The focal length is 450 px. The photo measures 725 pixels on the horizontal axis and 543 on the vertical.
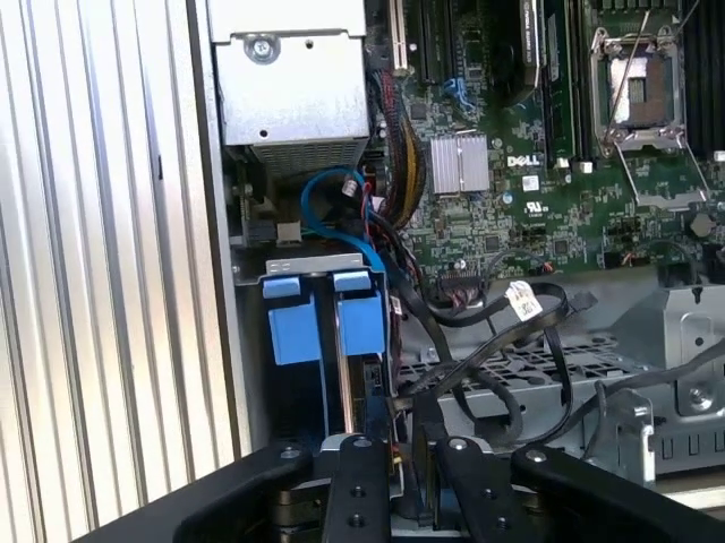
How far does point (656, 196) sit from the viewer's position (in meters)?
0.335

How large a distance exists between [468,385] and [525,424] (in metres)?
0.042

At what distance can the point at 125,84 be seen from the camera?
13.53 inches

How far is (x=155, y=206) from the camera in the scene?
351mm

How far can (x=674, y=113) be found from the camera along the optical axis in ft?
1.186

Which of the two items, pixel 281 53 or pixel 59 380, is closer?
pixel 281 53

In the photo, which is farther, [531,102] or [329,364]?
[531,102]

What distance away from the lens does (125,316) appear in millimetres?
351

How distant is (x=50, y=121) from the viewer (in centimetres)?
33.8

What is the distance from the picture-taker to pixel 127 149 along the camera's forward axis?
13.62 inches

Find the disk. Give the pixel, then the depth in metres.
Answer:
(346,397), 0.217 metres

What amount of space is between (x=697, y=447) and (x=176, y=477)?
15.09 inches

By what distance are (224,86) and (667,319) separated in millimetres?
293

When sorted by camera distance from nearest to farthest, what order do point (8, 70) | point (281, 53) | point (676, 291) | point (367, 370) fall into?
point (281, 53), point (367, 370), point (676, 291), point (8, 70)

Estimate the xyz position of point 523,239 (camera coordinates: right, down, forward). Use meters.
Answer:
(0.128, -0.030, 0.357)

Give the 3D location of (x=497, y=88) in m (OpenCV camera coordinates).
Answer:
(0.097, -0.135, 0.320)

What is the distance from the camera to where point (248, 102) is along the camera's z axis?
189mm

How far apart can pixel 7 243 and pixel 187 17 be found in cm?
26.7

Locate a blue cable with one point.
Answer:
(307, 212)
